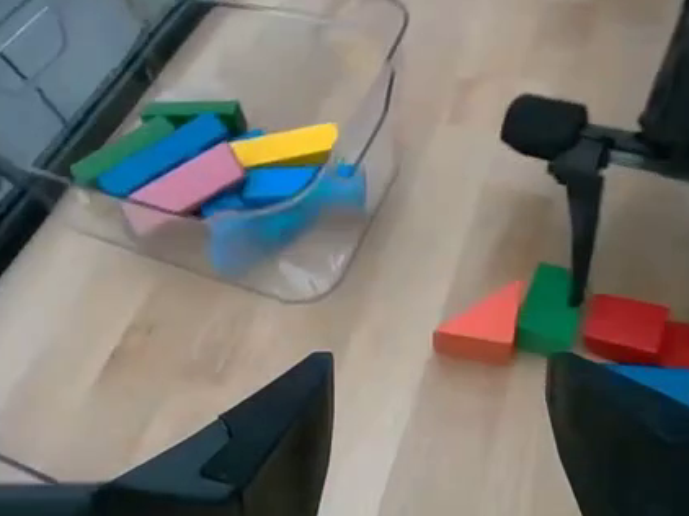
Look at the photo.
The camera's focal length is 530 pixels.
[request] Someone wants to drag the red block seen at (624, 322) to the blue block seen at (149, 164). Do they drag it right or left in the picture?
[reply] left
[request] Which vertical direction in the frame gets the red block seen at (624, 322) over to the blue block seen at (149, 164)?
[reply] up
